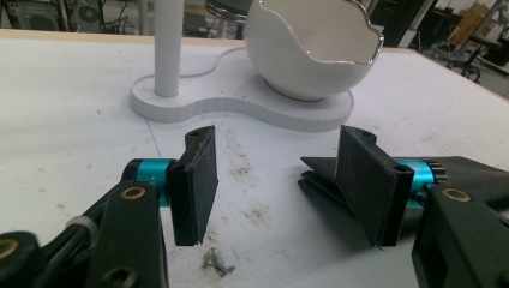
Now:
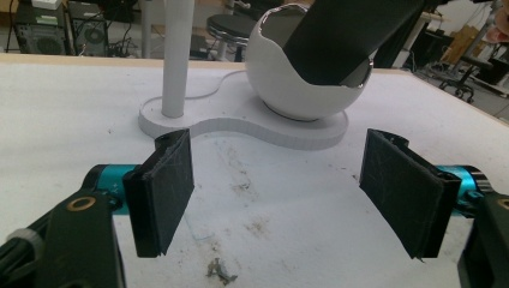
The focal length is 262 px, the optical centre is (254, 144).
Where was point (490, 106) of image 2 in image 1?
[496, 88]
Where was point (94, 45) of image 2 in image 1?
[89, 23]
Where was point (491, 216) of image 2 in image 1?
on the gripper
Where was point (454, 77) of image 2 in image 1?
[461, 58]
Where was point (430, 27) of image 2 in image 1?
[438, 4]
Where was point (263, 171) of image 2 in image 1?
[263, 154]
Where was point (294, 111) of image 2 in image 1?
[297, 90]
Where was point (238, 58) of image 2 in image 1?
[238, 37]
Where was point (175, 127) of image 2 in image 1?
[169, 108]
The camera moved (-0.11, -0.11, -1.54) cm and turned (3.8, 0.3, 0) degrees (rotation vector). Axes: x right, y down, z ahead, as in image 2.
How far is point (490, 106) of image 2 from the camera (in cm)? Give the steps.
Same point in image 1: (496, 88)
Lens distortion: small
Corrected for the turn = (496, 88) rotated by (-3.8, -0.3, 0) degrees = (491, 106)
Parallax in x = 491 - 490 = 1 px, too small to triangulate
Estimated depth ≈ 304.2 cm
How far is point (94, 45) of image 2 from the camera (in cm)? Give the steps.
Same point in image 1: (89, 23)
Lens distortion: small
Corrected for the turn = (89, 23) rotated by (-3.8, -0.3, 0) degrees = (92, 43)
Parallax in x = 92 - 94 = -2 px, too small to triangulate
Estimated depth ≈ 133.1 cm
